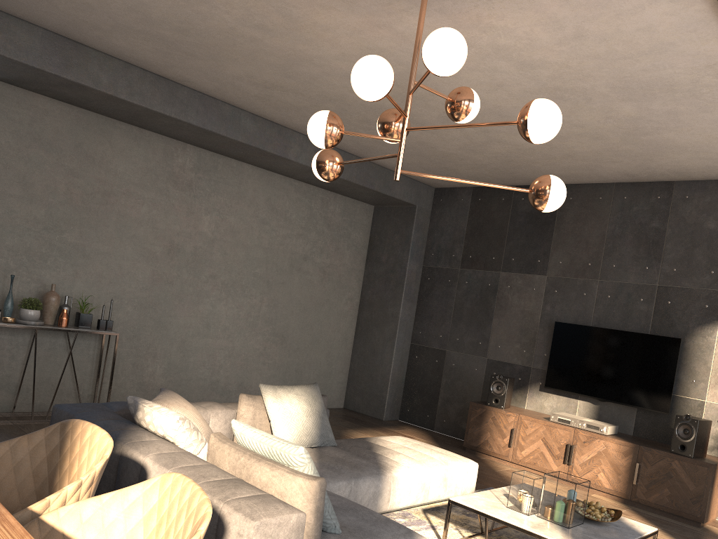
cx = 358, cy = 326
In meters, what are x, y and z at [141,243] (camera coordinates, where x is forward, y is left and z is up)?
(6.07, 2.13, 0.81)

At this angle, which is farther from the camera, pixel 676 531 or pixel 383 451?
pixel 676 531

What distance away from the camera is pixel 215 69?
191 inches

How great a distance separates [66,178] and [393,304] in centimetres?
403

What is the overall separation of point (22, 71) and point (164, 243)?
1990 millimetres

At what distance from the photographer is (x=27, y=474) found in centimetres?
221

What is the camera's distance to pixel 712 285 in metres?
5.69

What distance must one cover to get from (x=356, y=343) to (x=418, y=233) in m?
1.68

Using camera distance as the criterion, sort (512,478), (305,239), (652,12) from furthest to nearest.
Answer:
(305,239), (512,478), (652,12)

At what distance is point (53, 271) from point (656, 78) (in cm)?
497

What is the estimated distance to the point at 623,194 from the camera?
20.7 feet

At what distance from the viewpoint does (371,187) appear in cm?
718

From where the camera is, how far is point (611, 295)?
6.32 meters

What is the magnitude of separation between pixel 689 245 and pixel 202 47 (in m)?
4.64

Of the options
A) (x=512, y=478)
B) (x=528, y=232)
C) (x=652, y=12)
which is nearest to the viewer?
(x=652, y=12)

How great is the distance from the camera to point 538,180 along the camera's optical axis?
3152mm

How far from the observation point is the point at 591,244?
6.51 meters

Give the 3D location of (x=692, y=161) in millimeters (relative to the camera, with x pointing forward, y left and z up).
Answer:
(5329, -2869, 1415)

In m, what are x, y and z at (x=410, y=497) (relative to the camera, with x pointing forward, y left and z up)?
(4.22, -0.35, -1.17)

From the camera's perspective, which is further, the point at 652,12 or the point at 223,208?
the point at 223,208

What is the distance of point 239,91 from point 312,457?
10.6 feet

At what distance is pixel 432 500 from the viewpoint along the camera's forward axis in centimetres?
443
